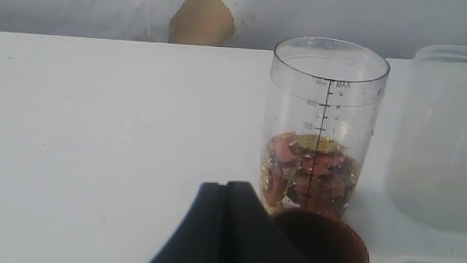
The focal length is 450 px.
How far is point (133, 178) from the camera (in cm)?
42.6
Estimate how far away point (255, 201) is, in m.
0.10
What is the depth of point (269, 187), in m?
0.37
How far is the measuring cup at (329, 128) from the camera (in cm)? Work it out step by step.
True span ≈ 8.2 cm
Edge pixels: (264, 120), (372, 134)
Span in the image = sqrt((372 - 264)^2 + (134 - 120)^2) = 109 px
Distance = focal length * true span / span in the image = 450 * 8.2 / 109 = 33.9 cm
